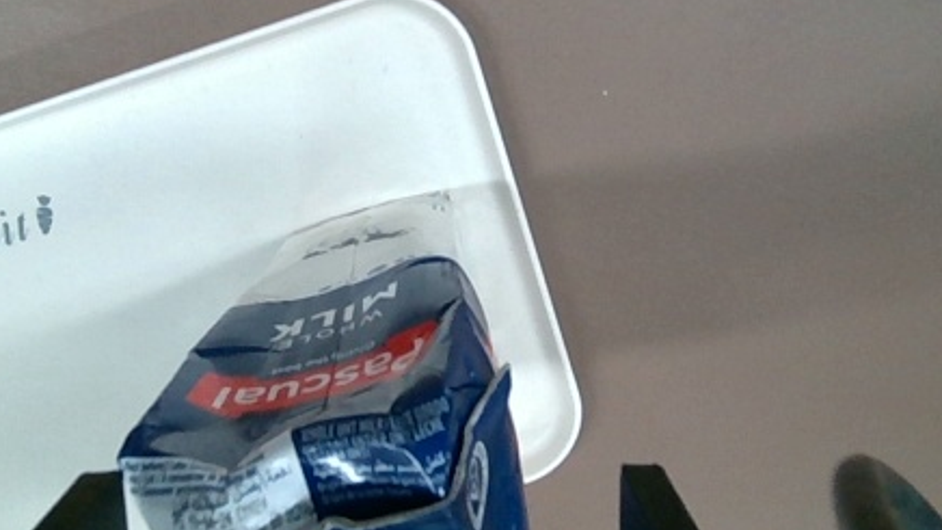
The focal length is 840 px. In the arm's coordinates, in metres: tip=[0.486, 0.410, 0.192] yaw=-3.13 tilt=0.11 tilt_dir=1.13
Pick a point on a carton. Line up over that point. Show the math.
Carton: at (327, 457)
Spot straight below the gripper: (373, 481)
Offset right in the image: about -0.007 m
Offset up in the image: about 0.013 m
Image right, in the arm's axes = (cos(yaw), sin(yaw)) = (cos(-3.13), sin(-3.13)) = (-1.000, -0.012)
Image up, in the arm's axes = (-sin(yaw), cos(yaw)) = (0.012, -1.000)
Move = offset right * image right + offset up * image up = -0.007 * (-1.000, -0.012) + 0.013 * (0.012, -1.000) = (0.007, -0.013) m
Target = tip + move = (0.486, 0.410) + (0.007, -0.013) = (0.493, 0.397) m
Distance to move = sqrt(0.007^2 + (-0.013)^2) = 0.015 m
Lined up before the move (within 0.02 m)? 0.015 < 0.02, so yes
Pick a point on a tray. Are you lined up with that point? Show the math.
Tray: at (57, 282)
Spot straight below the gripper: (373, 481)
Offset right in the image: about -0.154 m
Offset up in the image: about -0.023 m (as if seen from straight overhead; perspective puts the point's pixel above the landing spot)
Image right, in the arm's axes = (cos(yaw), sin(yaw)) = (cos(-3.13), sin(-3.13)) = (-1.000, -0.012)
Image up, in the arm's axes = (-sin(yaw), cos(yaw)) = (0.012, -1.000)
Move = offset right * image right + offset up * image up = -0.154 * (-1.000, -0.012) + (-0.023) * (0.012, -1.000) = (0.154, 0.025) m
Target = tip + move = (0.486, 0.410) + (0.154, 0.025) = (0.640, 0.435) m
Distance to move = sqrt(0.154^2 + 0.025^2) = 0.156 m
Lined up (within 0.02 m)? 0.156 >= 0.02, so no
